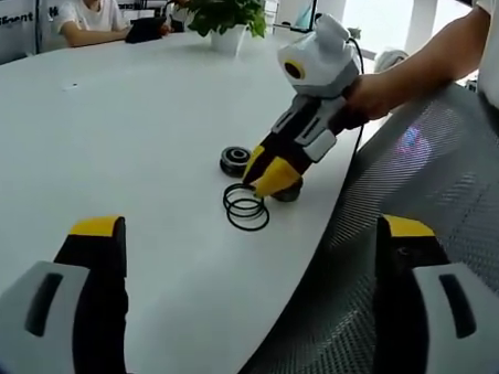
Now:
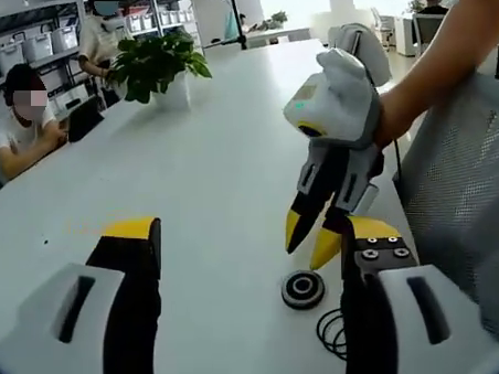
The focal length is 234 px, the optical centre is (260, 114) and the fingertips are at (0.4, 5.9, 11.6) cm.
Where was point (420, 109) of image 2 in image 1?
[396, 99]
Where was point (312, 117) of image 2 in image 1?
[297, 57]
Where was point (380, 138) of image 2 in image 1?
[350, 98]
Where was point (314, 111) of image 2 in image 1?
[299, 52]
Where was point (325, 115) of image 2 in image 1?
[307, 58]
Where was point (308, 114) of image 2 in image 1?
[294, 53]
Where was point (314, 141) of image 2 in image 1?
[298, 93]
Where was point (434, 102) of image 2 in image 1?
[410, 98]
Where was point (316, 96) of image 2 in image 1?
[304, 42]
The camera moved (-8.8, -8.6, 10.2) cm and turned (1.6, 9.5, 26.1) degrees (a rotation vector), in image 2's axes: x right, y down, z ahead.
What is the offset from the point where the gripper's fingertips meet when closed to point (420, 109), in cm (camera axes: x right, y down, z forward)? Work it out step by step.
In image 1: (396, 99)
Lens distortion: too large to triangulate
Estimated depth ≈ 22.9 cm
Right of the camera ≈ 18.9 cm
Down from the camera ≈ -0.5 cm
Offset = (right, down, depth) - fingertips = (18.9, -0.5, 22.9) - (0.4, 5.9, 11.6) = (18.5, -6.4, 11.3) cm
Between the fingers? no
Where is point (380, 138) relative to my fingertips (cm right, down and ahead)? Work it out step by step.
In image 1: (350, 98)
Lens distortion: too large to triangulate
Estimated depth ≈ 22.7 cm
Right of the camera ≈ 12.9 cm
Down from the camera ≈ 2.6 cm
Offset = (right, down, depth) - fingertips = (12.9, 2.6, 22.7) - (0.4, 5.9, 11.6) = (12.5, -3.3, 11.1) cm
Between the fingers? no
